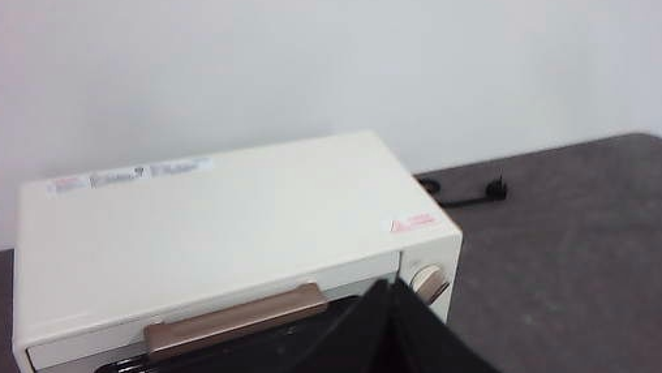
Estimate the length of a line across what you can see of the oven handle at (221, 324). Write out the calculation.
Real size ≈ 13.2 cm
Edges: (147, 344), (324, 297)
Size in pixels = √((324 - 147)² + (344 - 297)²) = 183 px
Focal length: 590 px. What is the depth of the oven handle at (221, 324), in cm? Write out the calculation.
Distance = focal length · real size / size in pixels = 590 · 13.2 / 183 = 42.6 cm
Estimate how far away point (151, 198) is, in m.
0.543
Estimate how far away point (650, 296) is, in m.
0.786
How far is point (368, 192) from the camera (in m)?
0.575
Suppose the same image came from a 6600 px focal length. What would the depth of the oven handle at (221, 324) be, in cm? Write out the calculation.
Distance = focal length · real size / size in pixels = 6600 · 13.2 / 183 = 476.1 cm
